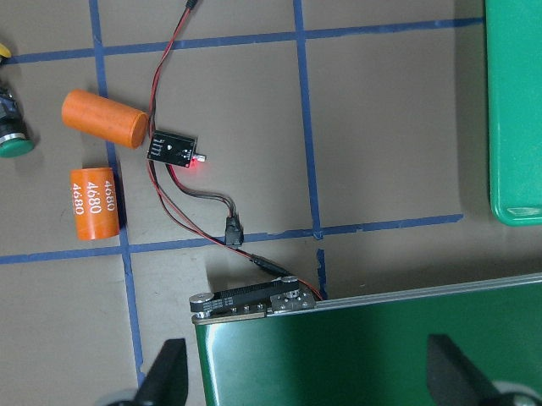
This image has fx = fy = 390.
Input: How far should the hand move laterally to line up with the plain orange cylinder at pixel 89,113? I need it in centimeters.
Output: 21.4 to the left
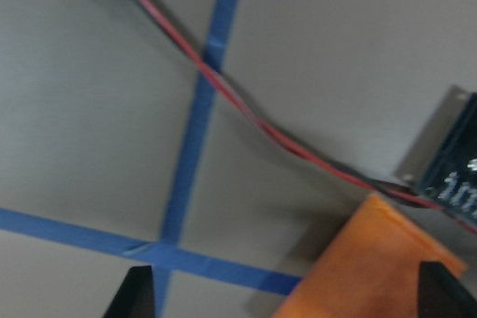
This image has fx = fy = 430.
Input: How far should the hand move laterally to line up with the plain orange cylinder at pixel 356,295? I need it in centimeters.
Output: 2.8 to the right
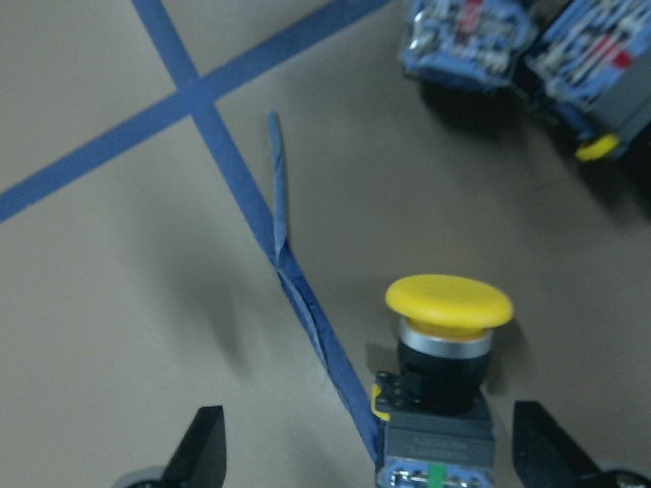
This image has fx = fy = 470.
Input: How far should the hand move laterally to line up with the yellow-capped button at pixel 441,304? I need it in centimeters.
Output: 2.2 to the right
